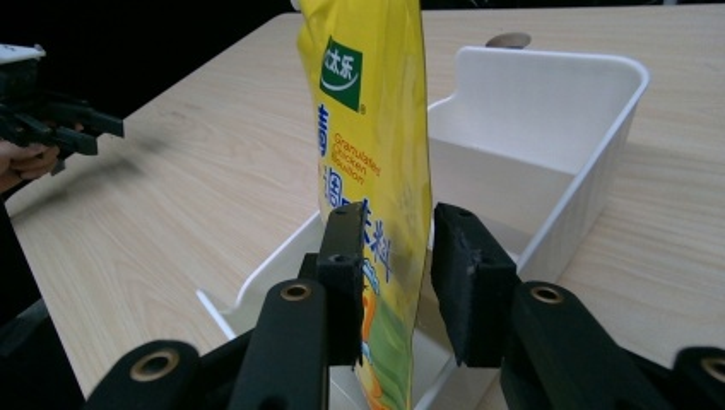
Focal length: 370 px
Prompt: At which pixel can you see the bin, and how far away, in inches?
Response: (601,144), 6.4 in

